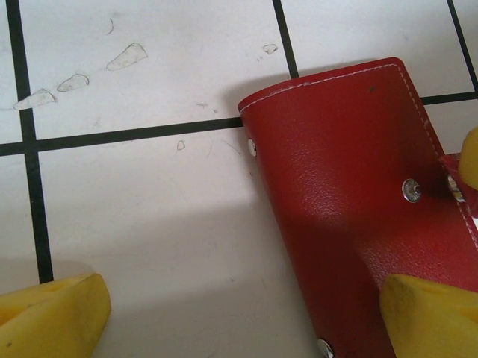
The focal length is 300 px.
the wallet depth	3.9 in
L/R of the little metal stud w.r.t. gripper	Right
fingertip line-up move for the wallet	Right 1.5 in, up 0.9 in
remaining stroke from the jaw tips to the little metal stud	1.0 in
